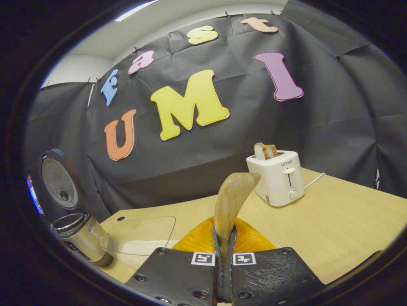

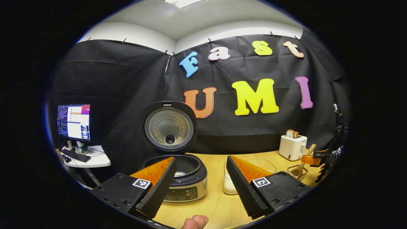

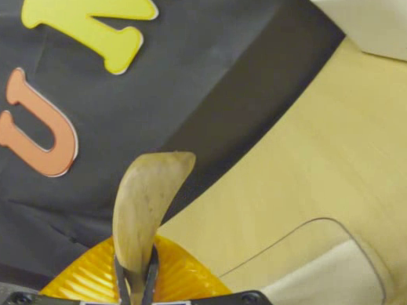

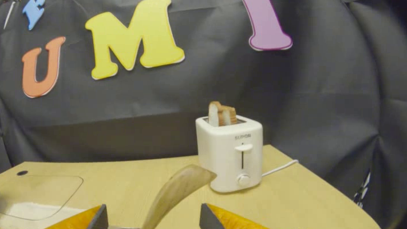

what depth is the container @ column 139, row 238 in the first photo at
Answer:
Approx. 35 centimetres.
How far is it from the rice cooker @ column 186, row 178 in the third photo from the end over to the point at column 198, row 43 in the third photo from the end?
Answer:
Approx. 150 centimetres.
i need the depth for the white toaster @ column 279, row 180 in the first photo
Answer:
Approx. 34 centimetres.
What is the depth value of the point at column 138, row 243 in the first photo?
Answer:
Approx. 32 centimetres.
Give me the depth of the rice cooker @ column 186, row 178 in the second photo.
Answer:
Approx. 21 centimetres.
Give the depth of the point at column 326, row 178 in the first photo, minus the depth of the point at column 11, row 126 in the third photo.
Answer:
-23 centimetres.
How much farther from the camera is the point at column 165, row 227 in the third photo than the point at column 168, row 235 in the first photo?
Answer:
39 centimetres.
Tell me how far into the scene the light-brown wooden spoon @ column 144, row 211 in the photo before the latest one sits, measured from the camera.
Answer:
Approx. 10 centimetres.
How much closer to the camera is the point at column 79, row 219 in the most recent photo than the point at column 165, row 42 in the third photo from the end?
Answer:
118 centimetres.
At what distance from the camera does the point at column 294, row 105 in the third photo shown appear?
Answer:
Approx. 57 centimetres.
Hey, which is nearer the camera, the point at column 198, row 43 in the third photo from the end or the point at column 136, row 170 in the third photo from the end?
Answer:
The point at column 136, row 170 in the third photo from the end.
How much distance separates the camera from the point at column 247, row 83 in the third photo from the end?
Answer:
Approx. 65 centimetres.
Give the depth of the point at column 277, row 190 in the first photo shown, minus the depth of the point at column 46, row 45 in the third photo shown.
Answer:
-11 centimetres.
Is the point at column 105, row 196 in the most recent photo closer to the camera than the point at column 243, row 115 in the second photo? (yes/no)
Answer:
Yes.
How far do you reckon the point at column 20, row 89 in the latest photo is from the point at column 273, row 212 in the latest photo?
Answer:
Approx. 114 centimetres.
